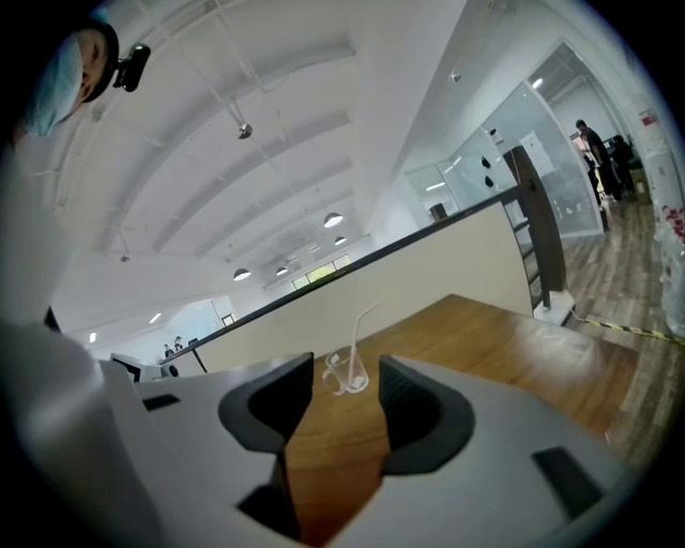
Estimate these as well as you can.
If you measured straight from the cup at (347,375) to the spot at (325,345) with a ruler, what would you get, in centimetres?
Approx. 30 centimeters
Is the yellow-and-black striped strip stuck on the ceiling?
No, it's on the floor.
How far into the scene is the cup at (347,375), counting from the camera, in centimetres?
Approx. 34 centimeters
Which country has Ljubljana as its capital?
Slovenia.
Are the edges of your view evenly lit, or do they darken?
The corners darken to black.
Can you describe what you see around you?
I'm in a bright, white-walled office-like room, with my dark gripper fingers open in front of a wooden tabletop. A small clear object with a thin straw-like stick stands on the table, with a low cream partition behind it. Someone in a blue face mask is close by at the upper left, and there are people in the distance by a glass partition on the right.
